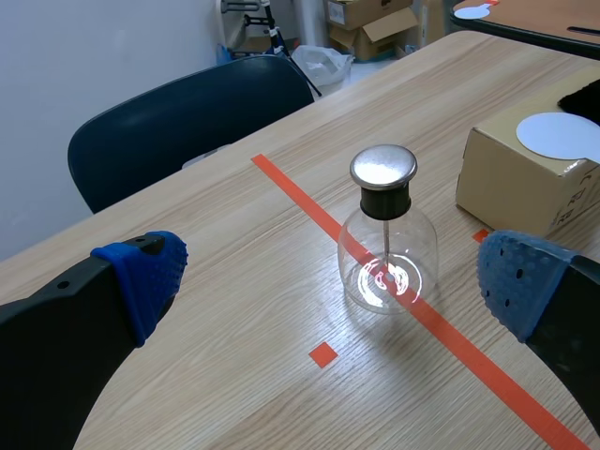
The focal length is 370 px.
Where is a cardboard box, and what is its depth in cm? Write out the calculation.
Location: (376, 37)
Opposite edges: (341, 45), (411, 28)
Apparent span = sqrt((411 - 341)**2 + (45 - 28)**2) = 72 px
True span ~ 39.0 cm
Distance = focal length * true span / apparent span = 370 * 39.0 / 72 = 200.4 cm
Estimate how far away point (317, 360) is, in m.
0.340
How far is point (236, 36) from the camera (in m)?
1.950
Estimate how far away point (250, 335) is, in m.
0.367
